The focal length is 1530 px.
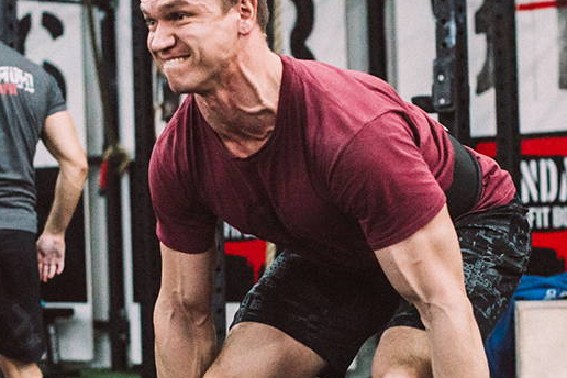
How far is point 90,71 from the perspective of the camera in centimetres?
881

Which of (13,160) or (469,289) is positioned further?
(13,160)

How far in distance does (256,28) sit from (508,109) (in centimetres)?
296

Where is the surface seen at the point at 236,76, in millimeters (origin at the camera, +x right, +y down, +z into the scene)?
(-61, -147, 2012)

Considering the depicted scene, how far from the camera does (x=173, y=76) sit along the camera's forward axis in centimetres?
200

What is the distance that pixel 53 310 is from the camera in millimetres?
8561

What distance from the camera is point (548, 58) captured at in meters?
7.06

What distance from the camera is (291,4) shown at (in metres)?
7.85

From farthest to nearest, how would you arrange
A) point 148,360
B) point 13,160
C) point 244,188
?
point 148,360 → point 13,160 → point 244,188

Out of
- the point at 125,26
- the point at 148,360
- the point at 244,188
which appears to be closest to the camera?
the point at 244,188

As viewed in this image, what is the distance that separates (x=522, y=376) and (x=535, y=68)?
3.10 m

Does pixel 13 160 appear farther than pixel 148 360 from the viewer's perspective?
No

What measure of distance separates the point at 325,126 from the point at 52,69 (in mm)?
7084

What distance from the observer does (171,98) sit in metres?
4.85

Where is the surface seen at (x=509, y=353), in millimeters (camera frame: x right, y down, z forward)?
(738, 536, 4979)

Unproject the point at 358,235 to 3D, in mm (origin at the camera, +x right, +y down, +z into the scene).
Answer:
(103, 64, 2098)

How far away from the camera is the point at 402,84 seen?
24.5 feet

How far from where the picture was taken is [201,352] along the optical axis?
2259 mm

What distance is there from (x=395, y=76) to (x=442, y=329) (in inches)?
227

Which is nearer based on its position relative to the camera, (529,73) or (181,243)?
(181,243)

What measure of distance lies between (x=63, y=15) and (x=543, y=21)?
3.09 m

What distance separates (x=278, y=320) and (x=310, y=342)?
0.06 meters

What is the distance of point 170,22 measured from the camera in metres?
1.99
